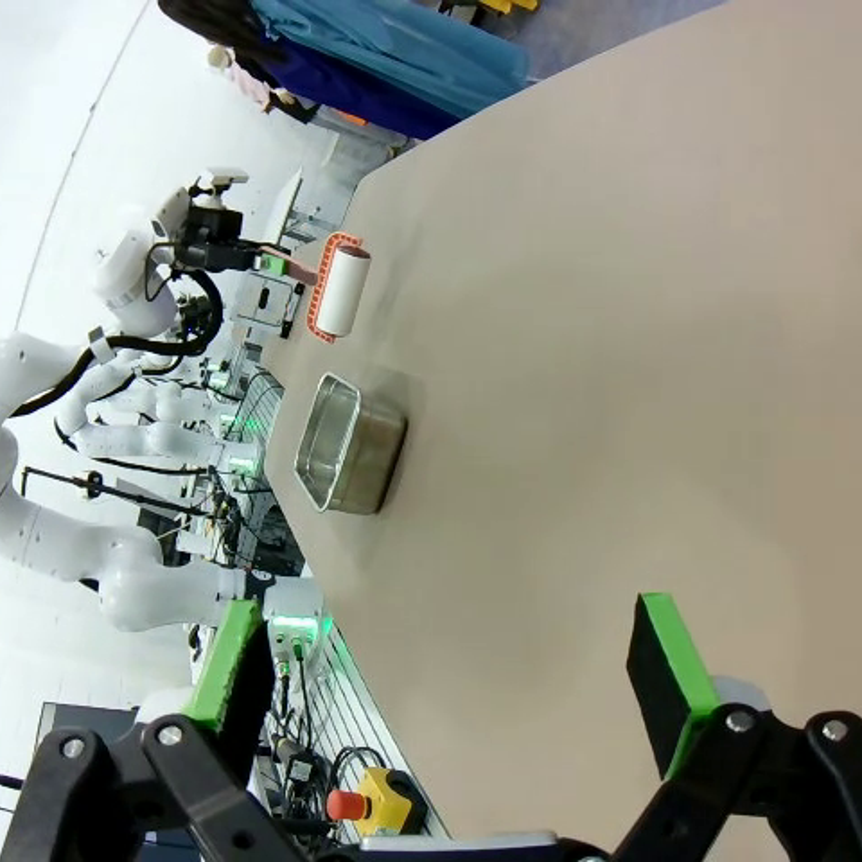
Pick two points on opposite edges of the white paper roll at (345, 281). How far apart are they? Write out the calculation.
Physical size ≈ 10.7 cm
Edges: (330, 334), (355, 248)
Size in pixels = sqrt((355 - 330)^2 + (334 - 248)^2) = 90 px
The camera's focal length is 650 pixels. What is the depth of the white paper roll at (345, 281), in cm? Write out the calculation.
Depth = focal length * physical size / size in pixels = 650 * 10.7 / 90 = 77.3 cm
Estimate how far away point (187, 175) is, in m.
4.499
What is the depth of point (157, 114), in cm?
425.8
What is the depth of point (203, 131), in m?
4.477
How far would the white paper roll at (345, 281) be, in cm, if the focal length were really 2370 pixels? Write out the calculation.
Depth = focal length * physical size / size in pixels = 2370 * 10.7 / 90 = 281.8 cm
